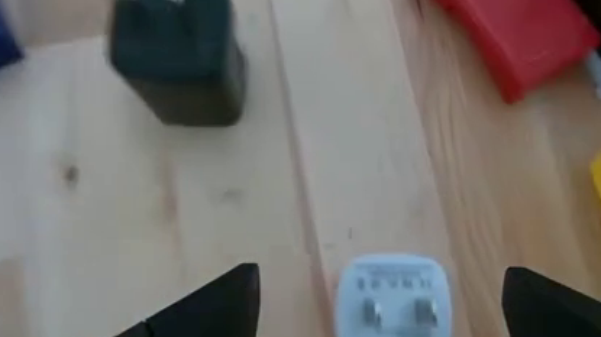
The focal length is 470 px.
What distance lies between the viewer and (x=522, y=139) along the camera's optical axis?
6.35 inches

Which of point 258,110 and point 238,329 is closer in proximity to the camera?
point 238,329

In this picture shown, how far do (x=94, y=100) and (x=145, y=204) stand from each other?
42mm

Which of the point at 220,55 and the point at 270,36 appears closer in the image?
the point at 220,55

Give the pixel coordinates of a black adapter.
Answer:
(177, 48)

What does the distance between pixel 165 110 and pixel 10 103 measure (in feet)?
0.199

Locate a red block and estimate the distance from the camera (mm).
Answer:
(504, 15), 156 mm

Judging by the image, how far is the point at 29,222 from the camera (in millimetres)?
161

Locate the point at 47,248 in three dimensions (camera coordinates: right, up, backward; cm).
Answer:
(-8.2, -2.6, -15.9)

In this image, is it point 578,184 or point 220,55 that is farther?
point 578,184

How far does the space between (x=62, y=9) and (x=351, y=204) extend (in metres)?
0.126

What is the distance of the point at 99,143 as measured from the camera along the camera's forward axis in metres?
0.167

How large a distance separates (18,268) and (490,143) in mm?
163

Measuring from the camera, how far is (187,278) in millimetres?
154

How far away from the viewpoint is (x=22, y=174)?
16.6 cm

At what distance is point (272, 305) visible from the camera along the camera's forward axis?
15.0cm

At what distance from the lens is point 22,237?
160mm

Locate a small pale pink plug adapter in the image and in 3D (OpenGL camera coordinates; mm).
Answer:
(393, 313), at (23, -37, -115)

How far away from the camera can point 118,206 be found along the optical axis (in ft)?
0.529

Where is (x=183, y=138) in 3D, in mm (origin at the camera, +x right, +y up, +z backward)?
(-40, 10, -167)
